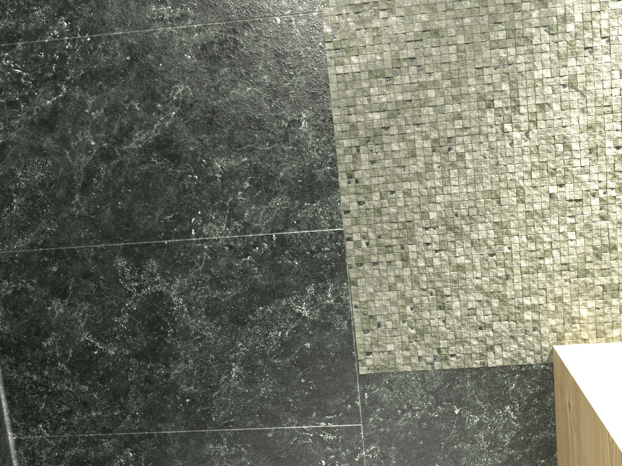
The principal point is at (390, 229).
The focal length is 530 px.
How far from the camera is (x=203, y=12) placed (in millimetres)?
1350

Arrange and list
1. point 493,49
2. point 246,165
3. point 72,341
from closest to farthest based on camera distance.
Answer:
1. point 493,49
2. point 246,165
3. point 72,341

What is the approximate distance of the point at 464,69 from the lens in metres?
1.32

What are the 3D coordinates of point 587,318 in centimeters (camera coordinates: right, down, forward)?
(51, 23, 138)

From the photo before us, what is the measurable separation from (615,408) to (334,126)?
0.91 meters

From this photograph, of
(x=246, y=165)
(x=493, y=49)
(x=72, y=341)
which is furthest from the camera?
(x=72, y=341)

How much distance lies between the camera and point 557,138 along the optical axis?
52.1 inches

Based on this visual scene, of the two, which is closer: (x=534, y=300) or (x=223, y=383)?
(x=534, y=300)

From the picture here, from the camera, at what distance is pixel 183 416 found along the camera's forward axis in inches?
59.3

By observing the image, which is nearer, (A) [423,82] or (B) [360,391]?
(A) [423,82]

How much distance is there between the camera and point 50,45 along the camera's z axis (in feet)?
4.56

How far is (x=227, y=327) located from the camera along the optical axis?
1.46 meters

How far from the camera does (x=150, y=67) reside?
1.38 m

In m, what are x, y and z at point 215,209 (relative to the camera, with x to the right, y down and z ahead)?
(-0.47, -0.05, 1.42)

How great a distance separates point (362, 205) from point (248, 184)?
0.31 meters

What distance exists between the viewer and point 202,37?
4.46 feet

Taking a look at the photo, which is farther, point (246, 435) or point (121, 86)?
point (246, 435)

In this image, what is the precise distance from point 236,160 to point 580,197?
0.89 m

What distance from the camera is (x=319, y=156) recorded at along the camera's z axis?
138 centimetres

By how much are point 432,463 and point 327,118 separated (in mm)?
981

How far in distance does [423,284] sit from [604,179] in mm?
529

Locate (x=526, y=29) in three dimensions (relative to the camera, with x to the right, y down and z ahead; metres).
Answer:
(0.33, -0.49, 1.30)

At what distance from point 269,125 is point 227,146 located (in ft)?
0.42
